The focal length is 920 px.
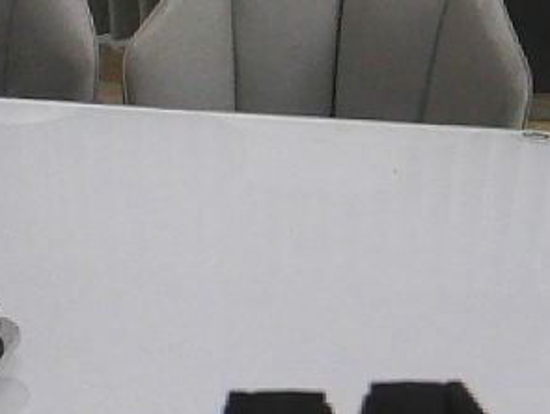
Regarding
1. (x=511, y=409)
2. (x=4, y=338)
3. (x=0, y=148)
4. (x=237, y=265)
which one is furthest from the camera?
(x=0, y=148)

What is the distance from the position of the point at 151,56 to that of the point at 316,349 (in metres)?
0.668

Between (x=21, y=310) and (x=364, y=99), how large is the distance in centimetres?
69.5

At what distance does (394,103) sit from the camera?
3.718 feet

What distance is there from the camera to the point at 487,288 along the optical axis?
0.574 meters

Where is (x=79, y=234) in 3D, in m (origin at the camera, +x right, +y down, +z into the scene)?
(-0.133, 0.018, 0.636)

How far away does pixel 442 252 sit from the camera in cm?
62.1

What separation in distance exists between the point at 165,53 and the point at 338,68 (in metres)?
0.221

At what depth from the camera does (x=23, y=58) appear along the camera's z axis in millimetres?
1134

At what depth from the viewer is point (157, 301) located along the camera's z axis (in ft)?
1.803

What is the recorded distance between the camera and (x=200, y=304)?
546mm

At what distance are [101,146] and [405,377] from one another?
16.27 inches

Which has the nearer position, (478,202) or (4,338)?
(4,338)

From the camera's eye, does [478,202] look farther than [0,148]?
No

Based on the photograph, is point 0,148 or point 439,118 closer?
point 0,148

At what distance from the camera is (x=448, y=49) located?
108.3cm

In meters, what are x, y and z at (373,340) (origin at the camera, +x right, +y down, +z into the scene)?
(0.056, 0.075, 0.515)

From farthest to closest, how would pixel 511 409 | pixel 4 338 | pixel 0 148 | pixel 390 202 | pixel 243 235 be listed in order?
pixel 0 148, pixel 390 202, pixel 243 235, pixel 4 338, pixel 511 409

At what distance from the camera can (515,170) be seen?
2.526ft

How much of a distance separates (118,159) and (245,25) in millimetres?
427

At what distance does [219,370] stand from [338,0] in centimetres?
76.9

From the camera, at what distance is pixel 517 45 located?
103.1 cm

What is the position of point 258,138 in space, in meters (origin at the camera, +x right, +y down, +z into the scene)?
(-0.015, -0.061, 0.828)
